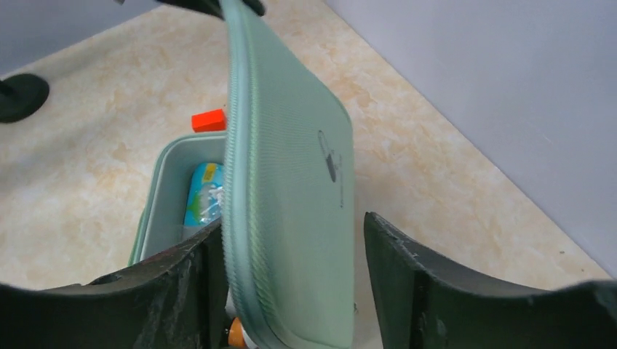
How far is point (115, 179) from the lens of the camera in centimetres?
48.3

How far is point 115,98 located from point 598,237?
736mm

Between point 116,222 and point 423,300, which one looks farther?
point 116,222

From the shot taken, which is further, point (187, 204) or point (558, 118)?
point (187, 204)

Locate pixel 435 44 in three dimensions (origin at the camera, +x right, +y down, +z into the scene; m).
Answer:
(0.172, -0.180, 0.425)

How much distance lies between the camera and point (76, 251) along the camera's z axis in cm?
43.6

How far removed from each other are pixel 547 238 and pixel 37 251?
0.685m

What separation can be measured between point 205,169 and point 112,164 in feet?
0.590

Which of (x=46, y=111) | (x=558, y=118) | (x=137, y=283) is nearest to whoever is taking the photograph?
(x=137, y=283)

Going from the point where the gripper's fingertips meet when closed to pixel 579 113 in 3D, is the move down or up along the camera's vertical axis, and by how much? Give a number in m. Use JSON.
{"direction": "up", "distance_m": 0.082}

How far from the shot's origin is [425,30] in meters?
0.428

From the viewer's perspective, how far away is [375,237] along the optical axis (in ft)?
0.416

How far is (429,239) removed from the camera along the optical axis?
0.398 metres

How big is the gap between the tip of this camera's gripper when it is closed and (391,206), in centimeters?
29.7

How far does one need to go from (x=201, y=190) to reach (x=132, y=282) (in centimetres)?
36.9

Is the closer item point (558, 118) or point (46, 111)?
point (558, 118)

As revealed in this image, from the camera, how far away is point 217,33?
0.612 meters

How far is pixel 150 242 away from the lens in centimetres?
35.2

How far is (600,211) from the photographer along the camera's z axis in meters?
0.334

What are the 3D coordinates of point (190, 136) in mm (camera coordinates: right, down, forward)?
(-154, -52, 408)

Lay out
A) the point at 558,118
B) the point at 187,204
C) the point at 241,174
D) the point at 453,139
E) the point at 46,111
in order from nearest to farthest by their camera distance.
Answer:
the point at 241,174 → the point at 558,118 → the point at 187,204 → the point at 453,139 → the point at 46,111

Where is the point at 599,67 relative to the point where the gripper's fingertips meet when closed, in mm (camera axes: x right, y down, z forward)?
(256, -114, 120)

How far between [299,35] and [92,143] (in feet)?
1.341

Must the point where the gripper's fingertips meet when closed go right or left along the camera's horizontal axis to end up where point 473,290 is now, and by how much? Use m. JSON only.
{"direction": "right", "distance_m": 0.037}

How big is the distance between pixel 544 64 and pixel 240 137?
1.100 ft

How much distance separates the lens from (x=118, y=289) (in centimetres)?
6.3

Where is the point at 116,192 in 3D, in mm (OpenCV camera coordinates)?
(-292, 24, 473)
